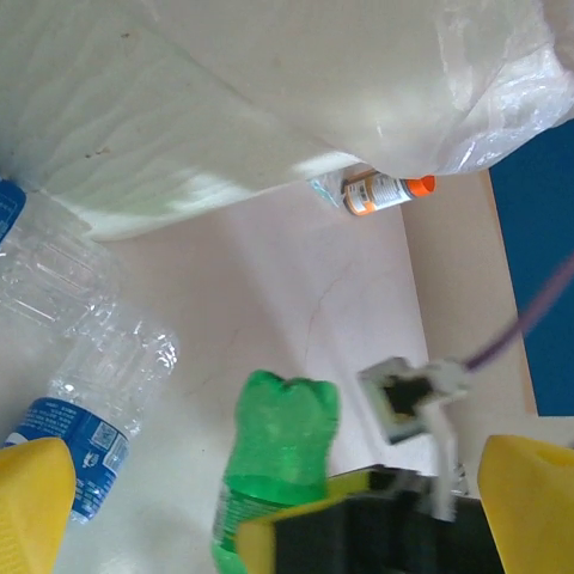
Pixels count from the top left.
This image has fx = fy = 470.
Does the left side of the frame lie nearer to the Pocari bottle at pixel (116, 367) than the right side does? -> Yes
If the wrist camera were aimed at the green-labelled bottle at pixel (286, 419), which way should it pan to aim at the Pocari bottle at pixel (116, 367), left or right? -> Left
